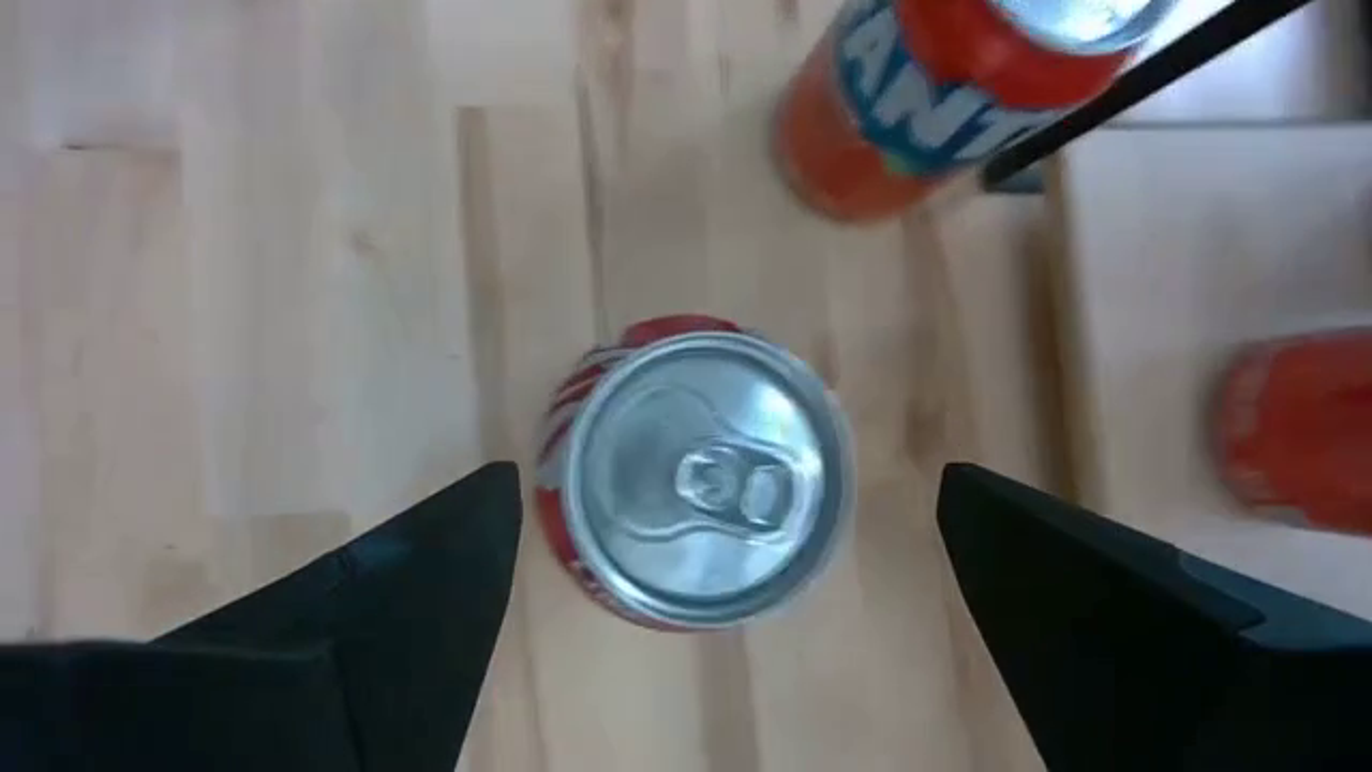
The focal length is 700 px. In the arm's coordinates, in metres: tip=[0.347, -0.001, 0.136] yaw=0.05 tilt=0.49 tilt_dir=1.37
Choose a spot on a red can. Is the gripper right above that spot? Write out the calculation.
Red can: pixel (1293, 395)
Going straight down, the gripper lands at: (724, 493)
Error right in the image ≈ 0.187 m
Error up in the image ≈ 0.026 m
Image right, in the arm's axes = (cos(yaw), sin(yaw)) = (cos(0.05), sin(0.05)) = (0.999, 0.050)
Image up, in the arm's axes = (-sin(yaw), cos(yaw)) = (-0.050, 0.999)
Move = error right · image right + error up · image up = 0.187 · (0.999, 0.050) + 0.026 · (-0.050, 0.999) = (0.186, 0.035) m
Target = tip + move = (0.347, -0.001) + (0.186, 0.035) = (0.533, 0.034) m
Distance to move = √(0.186² + 0.035²) = 0.189 m
Lined up (within 0.02 m)? 0.189 ≥ 0.02, so no
